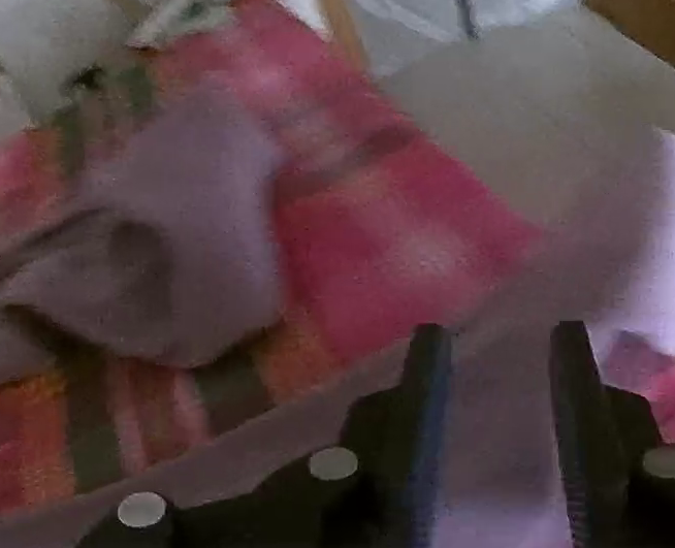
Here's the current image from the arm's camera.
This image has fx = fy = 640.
Q1. Tell me how far it is between the spot at pixel <666, 84> and the spot at pixel <257, 222>.
(A) 391 cm
(B) 237 cm
(C) 143 cm
(D) 645 cm
A1. C

Q2. What's the camera depth reading for the spot at pixel <74, 424>?
(A) 60 cm
(B) 6 cm
(C) 29 cm
(D) 14 cm
A2. C

Q3. what depth is the spot at pixel <666, 84> at
(A) 1078 cm
(B) 136 cm
(C) 541 cm
(D) 271 cm
A3. B

Q4. Please give distance of the spot at pixel <74, 424> from the spot at pixel <95, 310>.
(A) 4 cm
(B) 6 cm
A4. B

Q5. How much distance lies between the spot at pixel <385, 366> and the spot at pixel <342, 190>, point to point?
(A) 2 cm
(B) 14 cm
(C) 4 cm
(D) 7 cm
A5. B

Q6. Depth estimate for the spot at pixel <95, 310>, please.
(A) 29 cm
(B) 41 cm
A6. A

